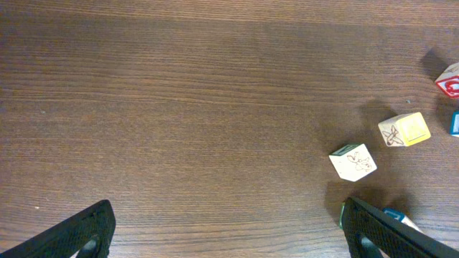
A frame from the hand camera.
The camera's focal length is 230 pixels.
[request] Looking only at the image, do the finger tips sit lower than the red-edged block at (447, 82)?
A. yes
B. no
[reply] A. yes
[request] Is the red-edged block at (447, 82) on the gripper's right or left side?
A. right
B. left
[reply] A. right
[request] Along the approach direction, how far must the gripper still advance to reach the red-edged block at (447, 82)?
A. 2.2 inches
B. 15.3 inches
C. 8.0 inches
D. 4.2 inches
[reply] C. 8.0 inches
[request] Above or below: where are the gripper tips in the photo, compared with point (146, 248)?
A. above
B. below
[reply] A. above
